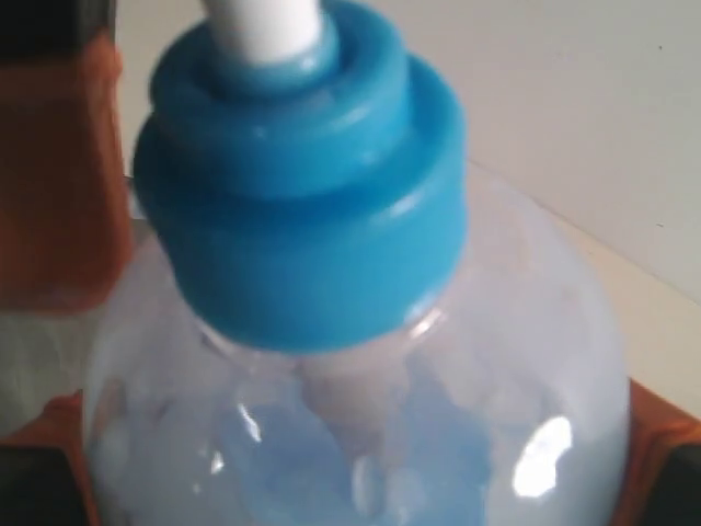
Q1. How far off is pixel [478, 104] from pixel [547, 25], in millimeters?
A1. Roughly 90 mm

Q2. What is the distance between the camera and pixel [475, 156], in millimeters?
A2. Roughly 544 mm

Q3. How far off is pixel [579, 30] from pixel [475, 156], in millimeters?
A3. Roughly 144 mm

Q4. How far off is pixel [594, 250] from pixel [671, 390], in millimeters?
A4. Roughly 147 mm

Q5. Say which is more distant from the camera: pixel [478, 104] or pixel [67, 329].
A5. Pixel [478, 104]

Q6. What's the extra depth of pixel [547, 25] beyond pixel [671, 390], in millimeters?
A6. Roughly 73 mm

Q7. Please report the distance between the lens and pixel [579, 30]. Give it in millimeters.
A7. Roughly 448 mm

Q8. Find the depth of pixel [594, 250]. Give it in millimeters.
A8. Roughly 496 mm

